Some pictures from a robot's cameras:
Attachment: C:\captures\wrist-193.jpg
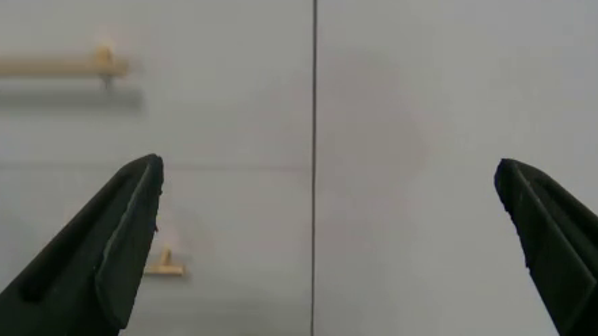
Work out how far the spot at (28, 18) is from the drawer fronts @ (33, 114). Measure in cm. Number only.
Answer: 8.3
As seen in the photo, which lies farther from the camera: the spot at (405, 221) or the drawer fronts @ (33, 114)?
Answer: spot at (405, 221)
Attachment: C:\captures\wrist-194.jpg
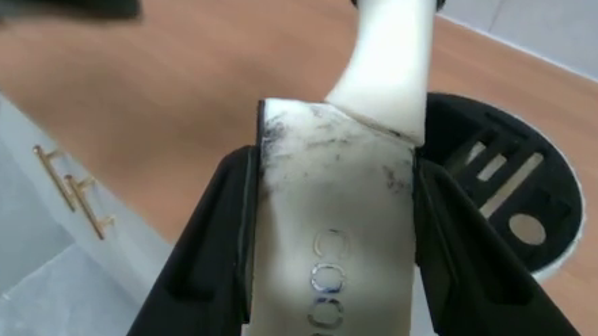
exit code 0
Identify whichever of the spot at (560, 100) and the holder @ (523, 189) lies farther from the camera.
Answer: spot at (560, 100)
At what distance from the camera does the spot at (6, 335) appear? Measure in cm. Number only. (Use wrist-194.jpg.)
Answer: 117.5
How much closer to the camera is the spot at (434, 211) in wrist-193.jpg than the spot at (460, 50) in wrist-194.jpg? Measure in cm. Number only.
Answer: 27.0
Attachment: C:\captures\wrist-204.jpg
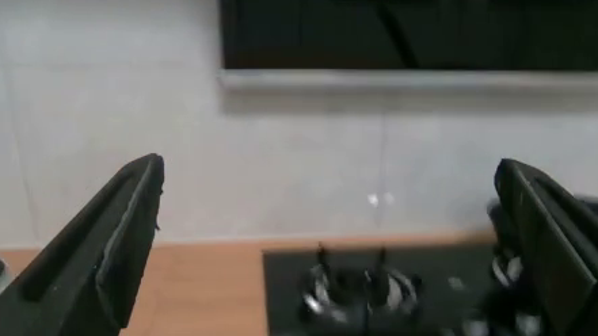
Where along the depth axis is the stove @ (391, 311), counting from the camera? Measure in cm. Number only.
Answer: 70.4
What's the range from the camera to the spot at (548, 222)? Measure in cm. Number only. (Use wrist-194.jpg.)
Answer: 22.5
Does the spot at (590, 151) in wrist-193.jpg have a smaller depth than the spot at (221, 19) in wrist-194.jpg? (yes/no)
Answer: Yes
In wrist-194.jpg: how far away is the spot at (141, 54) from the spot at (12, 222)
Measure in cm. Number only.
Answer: 69.2
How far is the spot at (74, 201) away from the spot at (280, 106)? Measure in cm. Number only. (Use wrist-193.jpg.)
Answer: 22.4
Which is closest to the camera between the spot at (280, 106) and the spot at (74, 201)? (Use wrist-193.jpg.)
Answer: spot at (280, 106)
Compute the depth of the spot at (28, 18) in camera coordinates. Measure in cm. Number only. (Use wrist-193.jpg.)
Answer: 29.5
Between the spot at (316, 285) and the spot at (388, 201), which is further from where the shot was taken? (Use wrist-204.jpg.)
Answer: spot at (388, 201)
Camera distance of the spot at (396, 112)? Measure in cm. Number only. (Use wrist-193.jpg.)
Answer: 34.6
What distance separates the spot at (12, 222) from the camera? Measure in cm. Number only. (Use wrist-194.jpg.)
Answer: 107.3
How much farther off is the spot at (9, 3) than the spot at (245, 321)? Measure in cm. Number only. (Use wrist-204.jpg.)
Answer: 15.4
